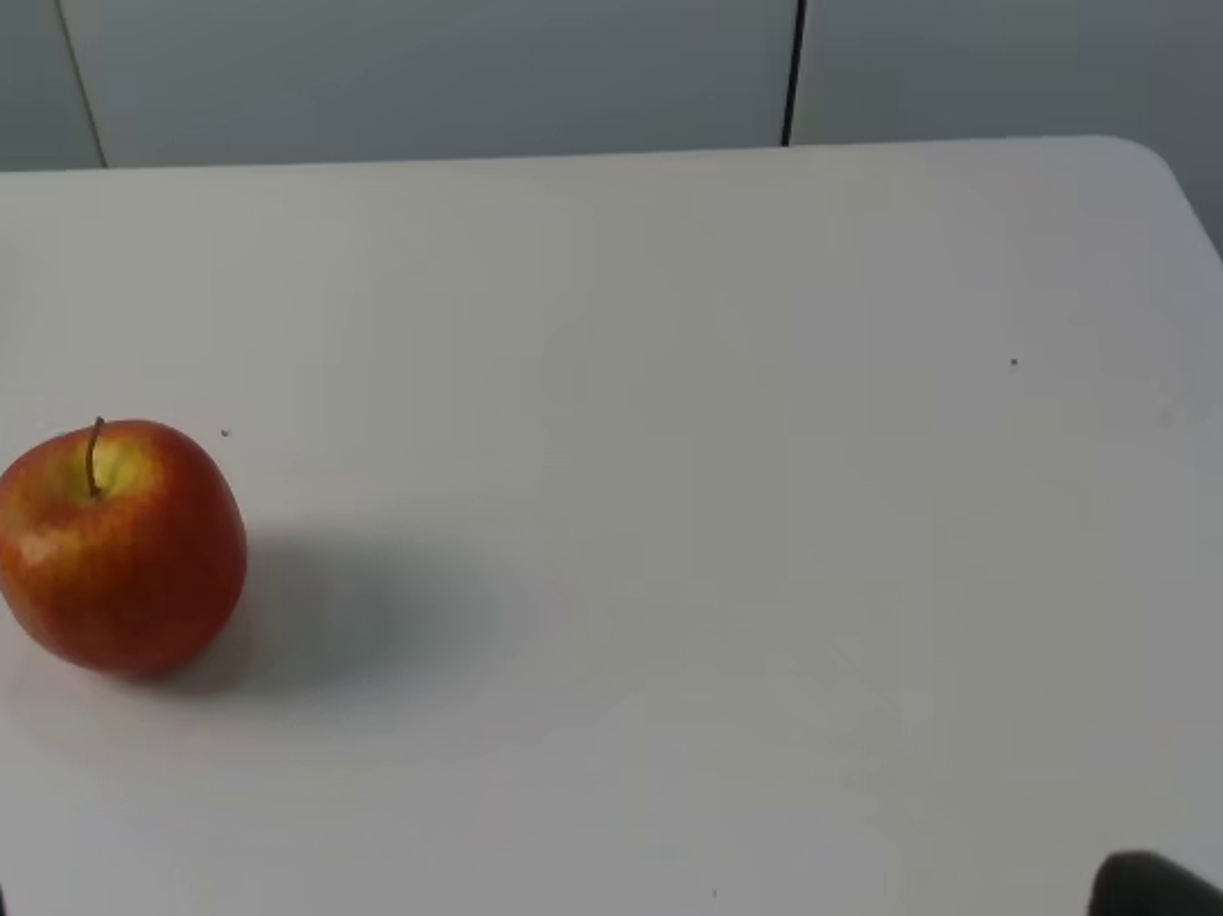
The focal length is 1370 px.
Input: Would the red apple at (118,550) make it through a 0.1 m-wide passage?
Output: Yes.
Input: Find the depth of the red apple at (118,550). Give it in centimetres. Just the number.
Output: 41.8
